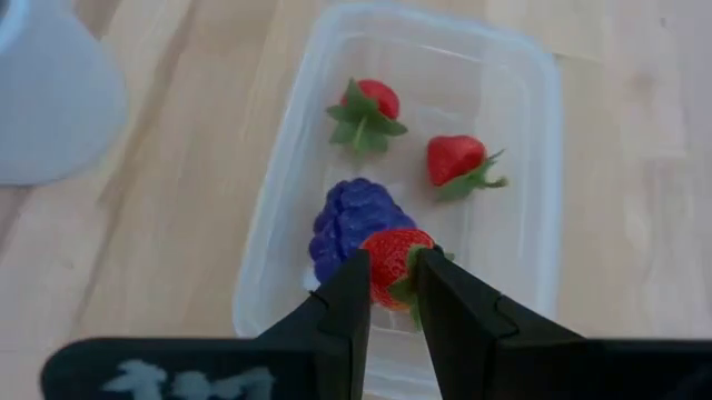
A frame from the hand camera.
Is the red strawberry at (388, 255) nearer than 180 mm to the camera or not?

Yes

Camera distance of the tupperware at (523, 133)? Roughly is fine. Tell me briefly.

The camera is 226 mm from the tupperware at (523, 133).

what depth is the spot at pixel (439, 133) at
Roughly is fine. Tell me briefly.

It's about 217 mm away.

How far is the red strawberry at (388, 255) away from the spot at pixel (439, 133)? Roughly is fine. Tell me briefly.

It's about 133 mm.

